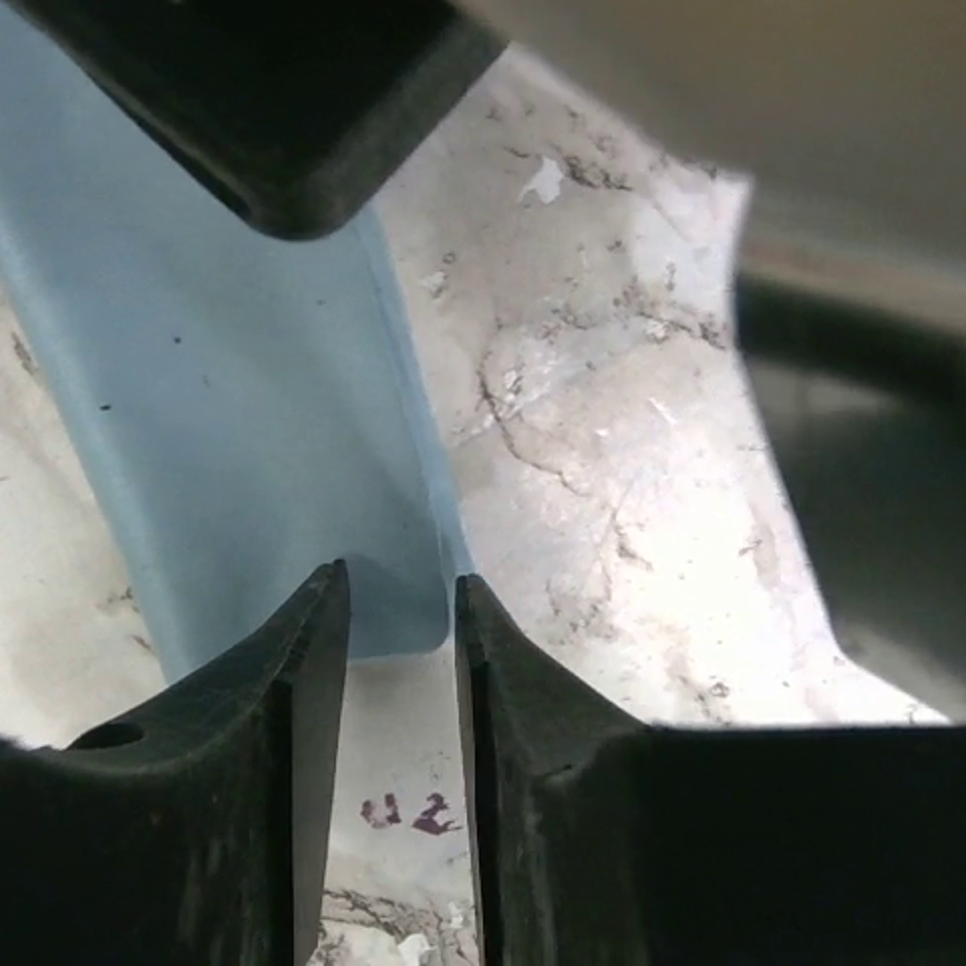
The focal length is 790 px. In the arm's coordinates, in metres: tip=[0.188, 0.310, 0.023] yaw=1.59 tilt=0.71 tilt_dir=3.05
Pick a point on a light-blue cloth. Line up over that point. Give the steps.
Light-blue cloth: at (232, 367)
Where the gripper would land: (399, 577)
Offset right in the picture ≈ -0.030 m
Offset up in the picture ≈ 0.043 m
Picture right, in the arm's axes = (cos(yaw), sin(yaw)) = (cos(1.59), sin(1.59)) = (-0.019, 1.000)
Picture up, in the arm's axes = (-sin(yaw), cos(yaw)) = (-1.000, -0.019)
Move = offset right × picture right + offset up × picture up = -0.030 × (-0.019, 1.000) + 0.043 × (-1.000, -0.019) = (-0.042, -0.031) m
Target = tip + move = (0.188, 0.310) + (-0.042, -0.031) = (0.146, 0.279) m
Length of the move = √((-0.042)² + (-0.031)²) = 0.052 m
Lined up before moving (within 0.02 m)? 0.052 ≥ 0.02, so no
